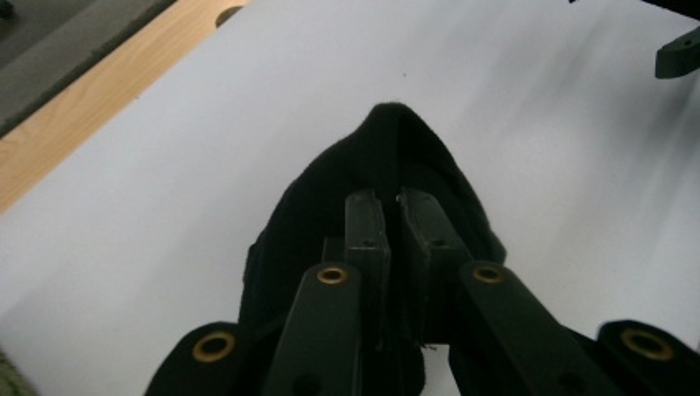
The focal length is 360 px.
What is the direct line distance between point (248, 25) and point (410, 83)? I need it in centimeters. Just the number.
18.9
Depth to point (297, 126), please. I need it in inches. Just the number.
13.1
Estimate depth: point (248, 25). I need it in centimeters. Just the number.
38.7
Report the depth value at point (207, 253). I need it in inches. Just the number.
11.3
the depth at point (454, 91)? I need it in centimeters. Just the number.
34.3
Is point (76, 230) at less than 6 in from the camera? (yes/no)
no
